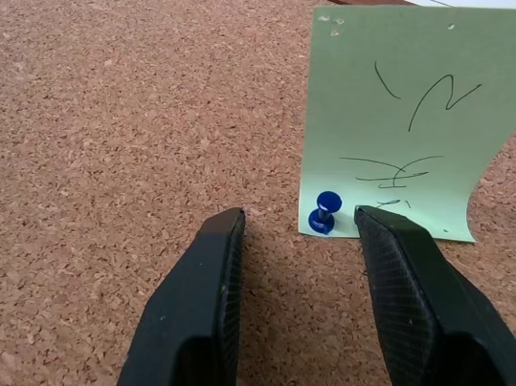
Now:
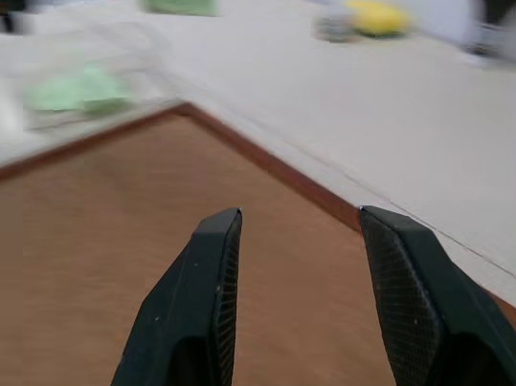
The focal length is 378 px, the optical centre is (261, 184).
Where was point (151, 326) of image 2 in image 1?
on the gripper
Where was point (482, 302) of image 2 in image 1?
on the gripper
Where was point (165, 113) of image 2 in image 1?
out of view
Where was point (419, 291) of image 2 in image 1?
on the gripper
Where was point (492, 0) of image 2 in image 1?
out of view
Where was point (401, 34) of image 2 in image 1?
out of view
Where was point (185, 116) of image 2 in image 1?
out of view
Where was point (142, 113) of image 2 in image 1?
out of view
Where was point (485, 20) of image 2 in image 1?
out of view
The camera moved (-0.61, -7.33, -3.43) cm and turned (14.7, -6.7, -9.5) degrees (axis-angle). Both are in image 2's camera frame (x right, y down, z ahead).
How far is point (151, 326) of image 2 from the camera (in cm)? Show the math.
Match in image 1: it moves with the camera, so can't triangulate
Estimated depth ~ 6.0 cm
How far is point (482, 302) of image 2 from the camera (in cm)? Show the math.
Match in image 1: it moves with the camera, so can't triangulate
Estimated depth ~ 6.2 cm
